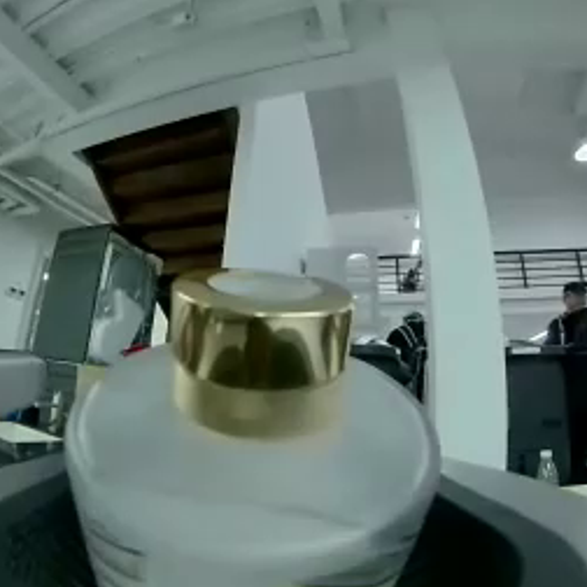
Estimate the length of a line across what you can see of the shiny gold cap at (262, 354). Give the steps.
Real span ≈ 3.0 cm
Opposite edges: (172, 345), (343, 362)
Span in the image = √((343 − 172)² + (362 − 345)²) = 172 px
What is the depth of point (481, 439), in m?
0.87
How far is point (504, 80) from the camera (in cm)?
325.4
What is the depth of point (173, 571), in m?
0.04
